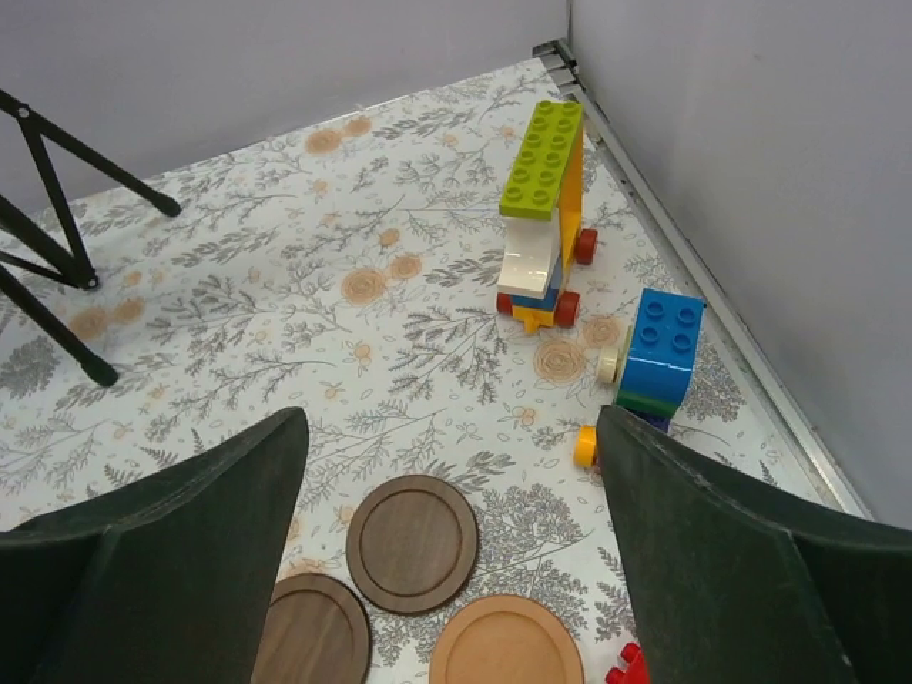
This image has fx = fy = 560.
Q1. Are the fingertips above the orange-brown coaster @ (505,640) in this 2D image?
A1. yes

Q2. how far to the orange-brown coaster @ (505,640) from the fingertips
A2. approx. 24.5 cm

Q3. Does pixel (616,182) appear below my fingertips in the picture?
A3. no

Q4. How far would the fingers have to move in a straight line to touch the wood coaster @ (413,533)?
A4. approx. 24.8 cm

